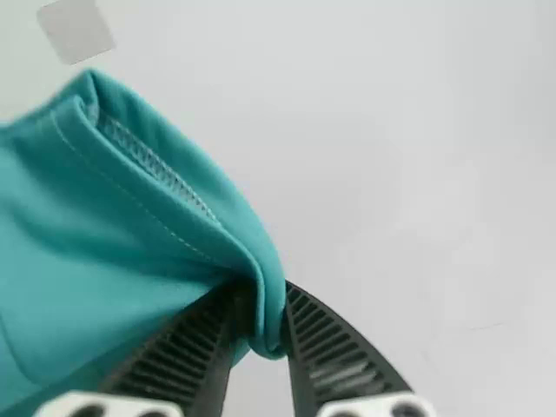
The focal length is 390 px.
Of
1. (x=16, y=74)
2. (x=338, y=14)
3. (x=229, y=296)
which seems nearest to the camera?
(x=229, y=296)

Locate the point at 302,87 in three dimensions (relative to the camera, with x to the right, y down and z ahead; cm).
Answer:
(2.1, -15.7, 50.6)

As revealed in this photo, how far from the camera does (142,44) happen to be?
483 millimetres

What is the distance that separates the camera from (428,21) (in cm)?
53.8

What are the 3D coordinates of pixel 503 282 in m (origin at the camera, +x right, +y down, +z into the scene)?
(0.317, 0.108, 0.574)

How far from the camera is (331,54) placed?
51.4 cm

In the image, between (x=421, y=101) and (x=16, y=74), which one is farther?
(x=421, y=101)

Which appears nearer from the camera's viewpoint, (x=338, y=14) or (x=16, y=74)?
(x=16, y=74)

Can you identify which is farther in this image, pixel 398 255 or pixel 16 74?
pixel 398 255

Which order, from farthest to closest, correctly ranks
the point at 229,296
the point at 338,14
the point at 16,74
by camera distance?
the point at 338,14 → the point at 16,74 → the point at 229,296

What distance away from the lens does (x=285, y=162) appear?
51.6 centimetres

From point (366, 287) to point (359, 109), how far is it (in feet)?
0.79

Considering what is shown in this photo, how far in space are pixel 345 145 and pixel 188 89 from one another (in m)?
0.22

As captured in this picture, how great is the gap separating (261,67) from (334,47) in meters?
0.10

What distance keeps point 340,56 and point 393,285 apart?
31.8 centimetres

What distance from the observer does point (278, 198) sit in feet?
1.70

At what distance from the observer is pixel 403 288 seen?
0.55 metres

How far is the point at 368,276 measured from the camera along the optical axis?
1.769ft

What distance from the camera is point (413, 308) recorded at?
549 mm

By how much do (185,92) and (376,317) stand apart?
1.285 feet

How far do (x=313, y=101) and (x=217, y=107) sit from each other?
0.403ft

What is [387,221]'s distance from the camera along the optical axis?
54.3 centimetres

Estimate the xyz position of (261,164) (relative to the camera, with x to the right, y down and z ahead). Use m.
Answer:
(-0.033, -0.058, 0.511)
